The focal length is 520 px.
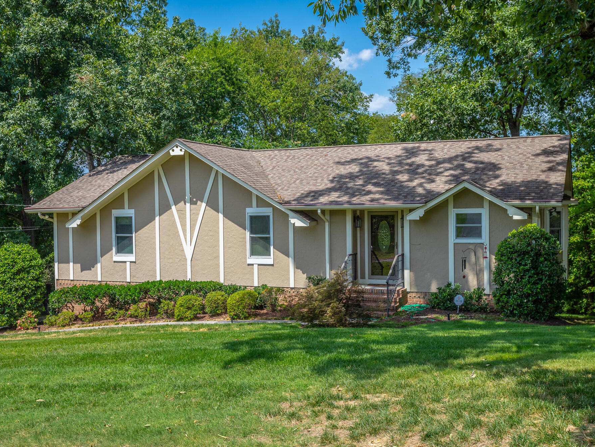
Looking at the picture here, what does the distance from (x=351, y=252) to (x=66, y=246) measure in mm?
10542

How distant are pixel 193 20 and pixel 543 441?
40.6 metres

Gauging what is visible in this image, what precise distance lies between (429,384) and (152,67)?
22739 millimetres

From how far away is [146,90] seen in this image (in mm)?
22847

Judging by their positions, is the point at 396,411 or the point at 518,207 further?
the point at 518,207

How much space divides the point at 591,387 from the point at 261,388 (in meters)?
3.70

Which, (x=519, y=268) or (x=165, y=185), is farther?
(x=165, y=185)

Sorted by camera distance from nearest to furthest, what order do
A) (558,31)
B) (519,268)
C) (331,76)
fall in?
(558,31) → (519,268) → (331,76)

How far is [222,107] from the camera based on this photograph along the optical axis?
29.4 m

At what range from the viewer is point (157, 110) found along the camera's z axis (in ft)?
77.8

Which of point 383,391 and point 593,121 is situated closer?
point 383,391

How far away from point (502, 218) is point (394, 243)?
3.36m

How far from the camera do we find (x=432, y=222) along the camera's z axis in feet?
48.5

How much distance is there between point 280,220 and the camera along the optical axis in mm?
16217

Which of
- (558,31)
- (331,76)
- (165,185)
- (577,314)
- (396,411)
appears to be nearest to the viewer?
(396,411)

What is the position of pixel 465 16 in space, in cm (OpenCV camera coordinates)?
(654, -803, 2007)

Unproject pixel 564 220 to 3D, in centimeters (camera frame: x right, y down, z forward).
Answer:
(846, -11, 1643)

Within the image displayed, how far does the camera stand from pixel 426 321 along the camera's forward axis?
12576 millimetres

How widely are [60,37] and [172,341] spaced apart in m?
17.4

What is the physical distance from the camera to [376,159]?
59.0 ft

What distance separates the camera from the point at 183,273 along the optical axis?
17.2 metres

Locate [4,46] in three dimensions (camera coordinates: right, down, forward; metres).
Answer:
(-12.62, -7.62, 22.17)

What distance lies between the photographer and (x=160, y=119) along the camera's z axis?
23.6m
